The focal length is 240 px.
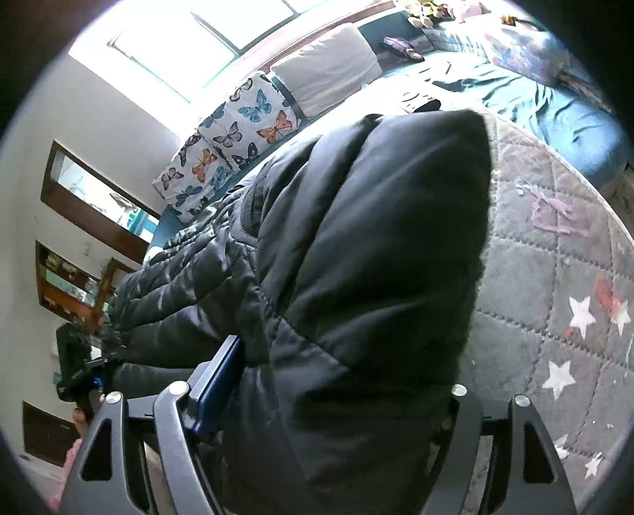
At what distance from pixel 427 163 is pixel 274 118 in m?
1.447

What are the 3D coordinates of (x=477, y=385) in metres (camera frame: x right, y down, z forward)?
(0.087, 0.062, 0.104)

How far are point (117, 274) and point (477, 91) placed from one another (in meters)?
3.484

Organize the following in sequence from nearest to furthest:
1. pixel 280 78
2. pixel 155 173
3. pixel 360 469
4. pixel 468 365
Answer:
pixel 360 469
pixel 468 365
pixel 280 78
pixel 155 173

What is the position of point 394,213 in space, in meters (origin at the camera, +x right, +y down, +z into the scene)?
(0.021, -0.017, 0.065)

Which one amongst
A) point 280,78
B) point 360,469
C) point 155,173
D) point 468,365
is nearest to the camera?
point 360,469

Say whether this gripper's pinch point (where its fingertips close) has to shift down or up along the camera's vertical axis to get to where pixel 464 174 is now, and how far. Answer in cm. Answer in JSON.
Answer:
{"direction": "up", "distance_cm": 6.5}

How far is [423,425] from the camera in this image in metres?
0.062

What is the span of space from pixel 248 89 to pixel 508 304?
1.501 m

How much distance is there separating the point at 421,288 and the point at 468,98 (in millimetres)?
824

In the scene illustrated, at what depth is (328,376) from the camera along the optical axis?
7.0 cm

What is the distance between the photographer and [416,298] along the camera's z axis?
6.3cm

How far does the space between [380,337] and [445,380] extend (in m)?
0.030

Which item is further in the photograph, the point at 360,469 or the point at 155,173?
the point at 155,173

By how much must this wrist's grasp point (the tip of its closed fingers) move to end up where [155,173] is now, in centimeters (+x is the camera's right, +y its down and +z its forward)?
(-139.8, -88.2, 146.7)

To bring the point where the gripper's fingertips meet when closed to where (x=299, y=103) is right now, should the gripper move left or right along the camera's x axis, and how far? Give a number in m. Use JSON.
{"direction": "left", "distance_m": 0.121}

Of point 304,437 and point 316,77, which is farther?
point 316,77

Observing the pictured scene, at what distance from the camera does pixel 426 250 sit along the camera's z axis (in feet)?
0.204

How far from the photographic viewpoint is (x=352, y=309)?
7.0 centimetres

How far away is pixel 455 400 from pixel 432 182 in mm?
73

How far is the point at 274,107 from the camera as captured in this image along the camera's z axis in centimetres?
114.3

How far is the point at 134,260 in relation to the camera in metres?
2.285

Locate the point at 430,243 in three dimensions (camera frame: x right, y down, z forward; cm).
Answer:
(3.0, -0.8, 6.2)

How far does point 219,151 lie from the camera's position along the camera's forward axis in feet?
4.254

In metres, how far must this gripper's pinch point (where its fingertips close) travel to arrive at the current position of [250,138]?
1.469

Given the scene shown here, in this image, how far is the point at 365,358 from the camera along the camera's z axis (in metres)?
0.066

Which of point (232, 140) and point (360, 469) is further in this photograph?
point (232, 140)
